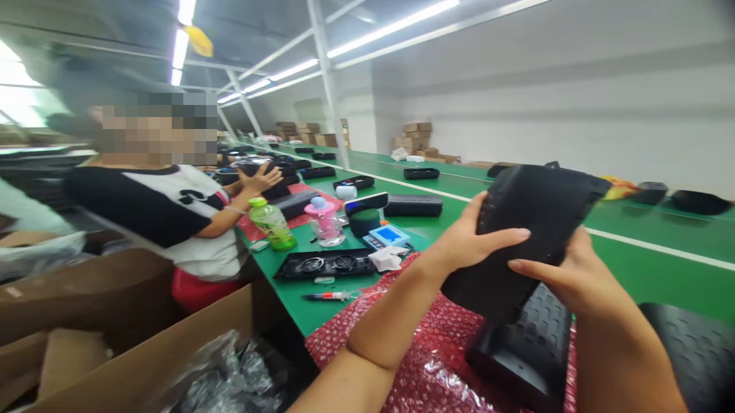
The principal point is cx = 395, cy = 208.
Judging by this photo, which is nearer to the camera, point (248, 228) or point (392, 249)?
point (392, 249)

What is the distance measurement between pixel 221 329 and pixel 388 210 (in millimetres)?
710

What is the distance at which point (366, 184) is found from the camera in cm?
104.6

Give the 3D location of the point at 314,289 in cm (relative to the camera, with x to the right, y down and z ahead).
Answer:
(-18.0, 23.7, 40.1)

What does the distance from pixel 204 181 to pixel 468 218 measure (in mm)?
908

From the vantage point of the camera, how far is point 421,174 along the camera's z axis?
122.1 centimetres

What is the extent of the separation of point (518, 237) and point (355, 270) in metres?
0.38

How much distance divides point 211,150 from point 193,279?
2.413 feet

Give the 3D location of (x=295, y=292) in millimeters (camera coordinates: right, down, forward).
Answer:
(-216, 241, 393)

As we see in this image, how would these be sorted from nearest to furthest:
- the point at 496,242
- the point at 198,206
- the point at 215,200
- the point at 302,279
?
1. the point at 496,242
2. the point at 302,279
3. the point at 198,206
4. the point at 215,200

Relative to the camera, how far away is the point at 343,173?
132.9cm

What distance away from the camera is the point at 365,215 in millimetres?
545

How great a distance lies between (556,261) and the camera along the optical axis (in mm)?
185

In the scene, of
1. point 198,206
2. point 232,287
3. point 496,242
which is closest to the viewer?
point 496,242

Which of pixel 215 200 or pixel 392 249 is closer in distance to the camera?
pixel 392 249

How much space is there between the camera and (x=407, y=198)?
2.274ft

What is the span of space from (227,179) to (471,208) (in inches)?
56.59

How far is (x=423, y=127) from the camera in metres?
3.62

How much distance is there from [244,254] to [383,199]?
637 millimetres

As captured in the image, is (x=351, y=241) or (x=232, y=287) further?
(x=232, y=287)

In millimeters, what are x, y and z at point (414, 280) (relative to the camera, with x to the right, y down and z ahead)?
(22, 105, 203)

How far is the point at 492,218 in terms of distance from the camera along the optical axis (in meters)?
0.20

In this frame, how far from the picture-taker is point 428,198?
0.72m
